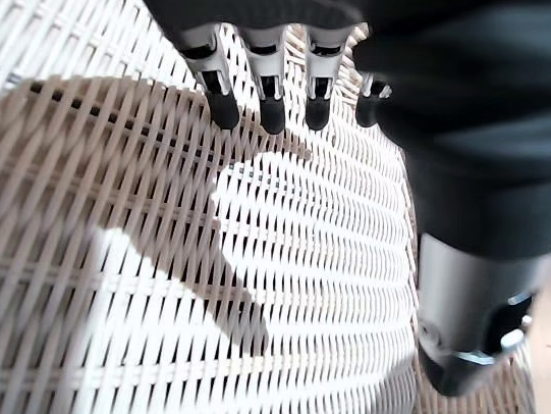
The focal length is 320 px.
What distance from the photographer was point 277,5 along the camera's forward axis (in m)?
0.07

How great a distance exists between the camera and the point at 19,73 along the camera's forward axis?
0.10 meters

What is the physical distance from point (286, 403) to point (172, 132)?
0.422 ft

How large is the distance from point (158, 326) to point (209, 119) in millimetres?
93

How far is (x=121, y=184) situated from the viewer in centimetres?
11.8

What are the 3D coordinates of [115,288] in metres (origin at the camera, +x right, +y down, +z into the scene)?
(-0.054, 0.028, 0.108)

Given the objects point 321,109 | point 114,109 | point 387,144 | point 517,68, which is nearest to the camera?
point 517,68

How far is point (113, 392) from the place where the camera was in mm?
101

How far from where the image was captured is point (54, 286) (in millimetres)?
98

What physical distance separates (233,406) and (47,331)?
73 millimetres

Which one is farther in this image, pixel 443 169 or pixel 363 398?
pixel 363 398

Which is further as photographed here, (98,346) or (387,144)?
(387,144)

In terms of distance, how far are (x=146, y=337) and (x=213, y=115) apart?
92 millimetres

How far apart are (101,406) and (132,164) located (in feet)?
0.27

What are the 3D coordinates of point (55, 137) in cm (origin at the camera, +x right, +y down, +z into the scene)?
(-7.4, -2.3, 10.8)

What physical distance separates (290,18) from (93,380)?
11.7 cm

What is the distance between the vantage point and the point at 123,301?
10.9cm

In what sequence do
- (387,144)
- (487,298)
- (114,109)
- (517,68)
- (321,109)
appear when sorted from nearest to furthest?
(517,68) → (487,298) → (114,109) → (321,109) → (387,144)

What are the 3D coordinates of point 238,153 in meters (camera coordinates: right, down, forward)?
(-0.018, -0.027, 0.158)

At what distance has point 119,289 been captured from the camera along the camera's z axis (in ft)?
0.36

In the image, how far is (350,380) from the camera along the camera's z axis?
169 millimetres

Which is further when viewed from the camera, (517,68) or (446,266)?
(446,266)

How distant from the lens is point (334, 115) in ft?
0.72
